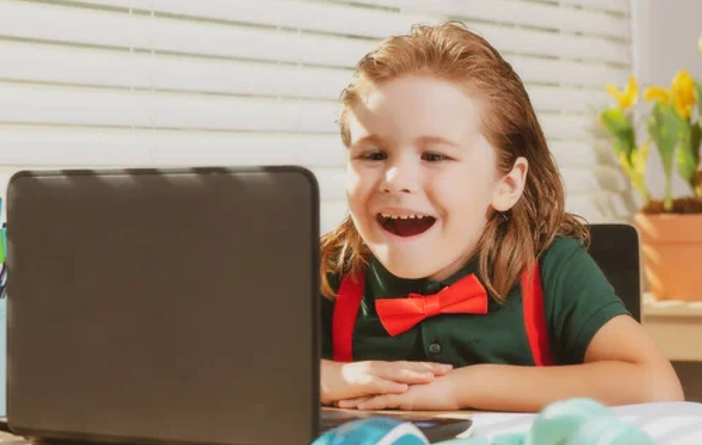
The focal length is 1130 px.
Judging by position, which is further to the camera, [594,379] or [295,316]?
[594,379]

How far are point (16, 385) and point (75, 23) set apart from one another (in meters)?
0.83

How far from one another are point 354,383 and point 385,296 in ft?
0.78

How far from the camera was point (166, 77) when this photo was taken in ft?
5.68

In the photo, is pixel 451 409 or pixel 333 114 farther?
pixel 333 114

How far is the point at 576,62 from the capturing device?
2640 mm

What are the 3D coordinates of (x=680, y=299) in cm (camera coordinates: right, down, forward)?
(68, 16, 231)

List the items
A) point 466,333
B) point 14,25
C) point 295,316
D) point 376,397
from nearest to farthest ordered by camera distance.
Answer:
point 295,316 → point 376,397 → point 466,333 → point 14,25

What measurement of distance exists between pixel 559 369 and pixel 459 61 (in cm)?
35

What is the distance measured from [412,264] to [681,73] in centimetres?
144

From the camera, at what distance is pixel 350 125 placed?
119cm

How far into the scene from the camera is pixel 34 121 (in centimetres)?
156

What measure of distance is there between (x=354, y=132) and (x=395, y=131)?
6cm

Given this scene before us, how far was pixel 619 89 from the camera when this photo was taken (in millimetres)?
2758

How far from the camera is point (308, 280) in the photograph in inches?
29.9

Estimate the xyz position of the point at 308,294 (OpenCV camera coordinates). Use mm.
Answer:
(-29, 48, 761)

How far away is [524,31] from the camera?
8.13 ft

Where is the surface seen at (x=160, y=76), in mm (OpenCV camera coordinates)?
(-288, -221, 1722)

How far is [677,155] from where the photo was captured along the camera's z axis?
2.43m

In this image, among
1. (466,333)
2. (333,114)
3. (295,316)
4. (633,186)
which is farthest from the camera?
(633,186)

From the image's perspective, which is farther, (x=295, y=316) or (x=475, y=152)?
(x=475, y=152)

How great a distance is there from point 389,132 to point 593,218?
1.59m

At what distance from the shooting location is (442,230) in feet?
3.82
